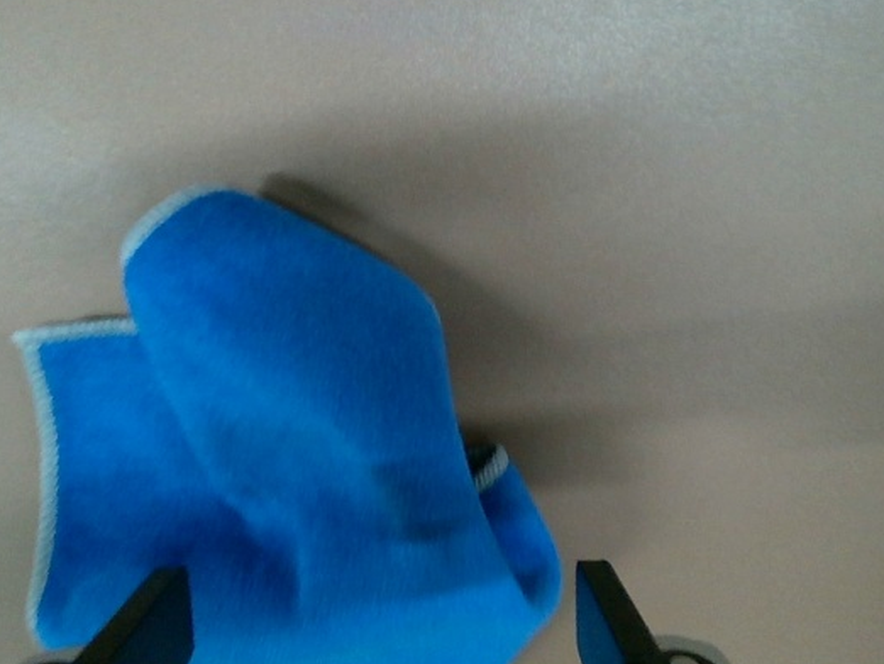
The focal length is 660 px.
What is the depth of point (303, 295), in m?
0.186
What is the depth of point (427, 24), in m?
0.187
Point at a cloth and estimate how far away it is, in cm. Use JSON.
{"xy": [253, 432], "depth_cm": 19.6}
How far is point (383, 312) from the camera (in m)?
0.191
